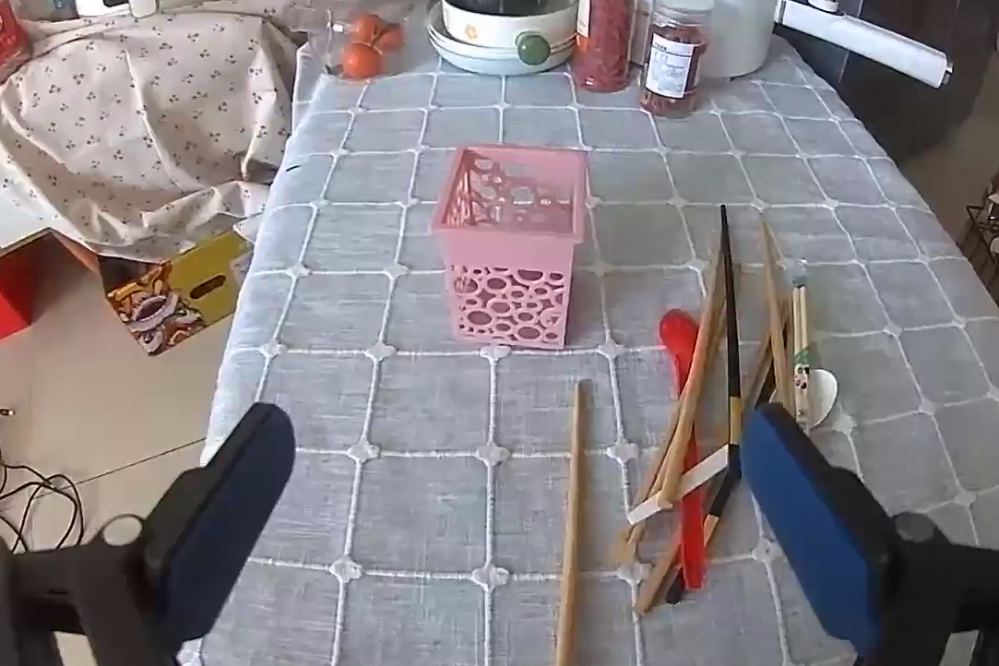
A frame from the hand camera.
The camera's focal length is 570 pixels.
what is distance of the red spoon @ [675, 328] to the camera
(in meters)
0.349
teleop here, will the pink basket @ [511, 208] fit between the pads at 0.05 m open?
No.
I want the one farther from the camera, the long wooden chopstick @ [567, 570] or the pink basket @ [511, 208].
pink basket
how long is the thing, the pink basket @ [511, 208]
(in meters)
0.116
